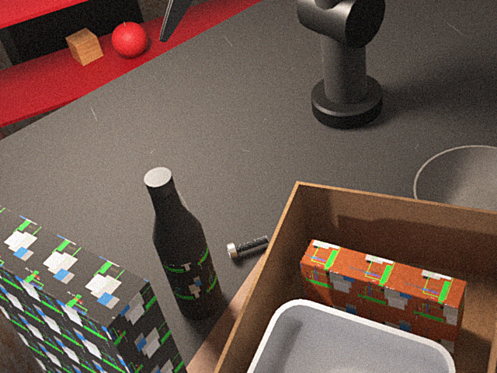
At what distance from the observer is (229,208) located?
3.306ft

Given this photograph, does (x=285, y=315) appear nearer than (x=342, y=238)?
Yes

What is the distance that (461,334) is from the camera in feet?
2.63

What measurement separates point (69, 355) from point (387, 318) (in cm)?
36.2

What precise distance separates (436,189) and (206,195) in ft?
1.11

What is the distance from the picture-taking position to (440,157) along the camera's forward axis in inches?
37.85

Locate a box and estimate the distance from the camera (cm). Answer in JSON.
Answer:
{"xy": [385, 292], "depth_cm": 76.2}

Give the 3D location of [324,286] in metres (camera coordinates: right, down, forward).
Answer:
(0.091, 0.119, 0.810)

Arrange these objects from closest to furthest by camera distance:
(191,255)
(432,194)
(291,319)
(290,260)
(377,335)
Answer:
(377,335) < (291,319) < (191,255) < (290,260) < (432,194)

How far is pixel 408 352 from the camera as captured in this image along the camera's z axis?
690 mm

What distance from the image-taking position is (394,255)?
884 mm

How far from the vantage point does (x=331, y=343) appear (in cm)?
72.5

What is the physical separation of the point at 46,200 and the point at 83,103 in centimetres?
24.5

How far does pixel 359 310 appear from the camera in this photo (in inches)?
31.99

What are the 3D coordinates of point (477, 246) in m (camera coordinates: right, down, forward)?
(0.276, 0.072, 0.818)

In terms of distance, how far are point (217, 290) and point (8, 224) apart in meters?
0.31

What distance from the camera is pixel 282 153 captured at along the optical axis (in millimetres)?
1074
